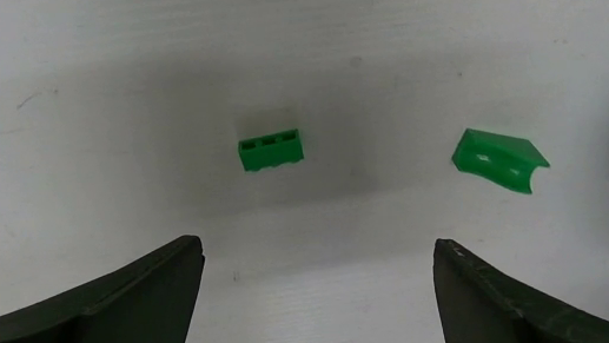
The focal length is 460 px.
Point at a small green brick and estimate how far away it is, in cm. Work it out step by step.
Location: (276, 150)
Edges: (241, 157), (301, 144)
Size in the image = sqrt((301 - 241)^2 + (157 - 144)^2) = 61 px
True size ≈ 2.3 cm
Depth = focal length * true size / size in the image = 460 * 2.3 / 61 = 17.3 cm
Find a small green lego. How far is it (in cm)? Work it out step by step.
Location: (507, 159)
Edges: (460, 142), (533, 170)
Size in the image = sqrt((533 - 460)^2 + (170 - 142)^2) = 78 px
True size ≈ 3.2 cm
Depth = focal length * true size / size in the image = 460 * 3.2 / 78 = 18.9 cm
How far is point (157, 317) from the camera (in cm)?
11.3
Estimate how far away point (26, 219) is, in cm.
18.9
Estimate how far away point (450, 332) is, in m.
0.126
